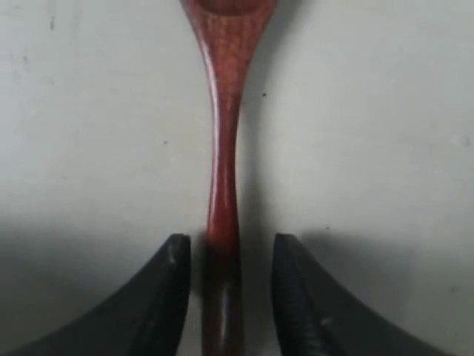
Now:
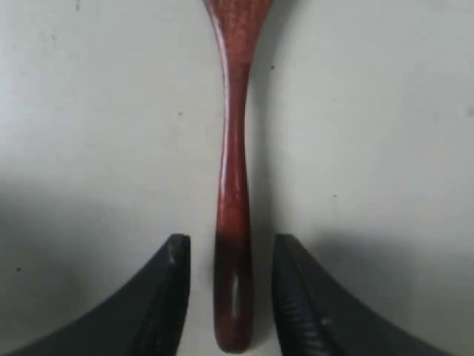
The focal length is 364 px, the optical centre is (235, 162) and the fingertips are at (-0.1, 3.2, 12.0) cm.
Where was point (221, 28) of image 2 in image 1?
[210, 55]
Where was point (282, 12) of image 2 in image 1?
[275, 38]
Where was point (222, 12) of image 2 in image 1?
[212, 37]
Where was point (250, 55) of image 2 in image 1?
[241, 85]
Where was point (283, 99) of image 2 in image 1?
[275, 124]
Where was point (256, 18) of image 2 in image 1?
[248, 46]
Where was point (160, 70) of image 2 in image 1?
[144, 97]
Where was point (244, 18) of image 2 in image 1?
[235, 44]
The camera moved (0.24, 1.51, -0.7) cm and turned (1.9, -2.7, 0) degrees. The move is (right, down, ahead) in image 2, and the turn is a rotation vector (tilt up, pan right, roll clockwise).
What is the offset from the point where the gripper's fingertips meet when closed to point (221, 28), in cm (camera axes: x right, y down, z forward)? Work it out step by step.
Same point in image 1: (210, 55)
Lens distortion: small
With the camera's turn undone = (210, 55) rotated by (-1.9, 2.7, 0) degrees = (227, 68)
Shift in y = 68 − 28 = 40 px
Pixels from centre = 68 − 162 = -94 px
Depth = (focal length × move down − pixels from centre × move ahead) ÷ shift = (364 × 1.51 − (-94) × (-0.7)) ÷ 40 = (549.64 − 65.8) ÷ 40 = 483.84 ÷ 40 = 12.1 cm
Right of the camera = (x − centre x) × depth ÷ focal length = (221 − 235) × 12.1 ÷ 364 = -0.5 cm
Down from the camera = (y − centre y) × depth ÷ focal length = (28 − 162) × 12.1 ÷ 364 = -4.5 cm
From the fingertips = (right, down, depth) − fingertips = (-0.5, -4.5, 12.1) − (-0.1, 3.2, 12.0) = (-0.4, -7.7, 0.1) cm
Between the fingers? no
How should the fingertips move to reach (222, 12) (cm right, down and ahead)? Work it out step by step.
Same point in image 1: (212, 37)
Lens distortion: small
With the camera's turn undone = (212, 37) rotated by (-1.9, 2.7, 0) degrees = (229, 51)
Shift in y = 51 − 12 = 39 px
Pixels from centre = 51 − 162 = -111 px
Depth = (focal length × move down − pixels from centre × move ahead) ÷ shift = (364 × 1.51 − (-111) × (-0.7)) ÷ 39 = (549.64 − 77.7) ÷ 39 = 471.94 ÷ 39 = 12.1 cm
Right of the camera = (x − centre x) × depth ÷ focal length = (222 − 235) × 12.1 ÷ 364 = -0.4 cm
Down from the camera = (y − centre y) × depth ÷ focal length = (12 − 162) × 12.1 ÷ 364 = -5.0 cm
From the fingertips = (right, down, depth) − fingertips = (-0.4, -5.0, 12.1) − (-0.1, 3.2, 12.0) = (-0.3, -8.2, 0.1) cm
Between the fingers? no
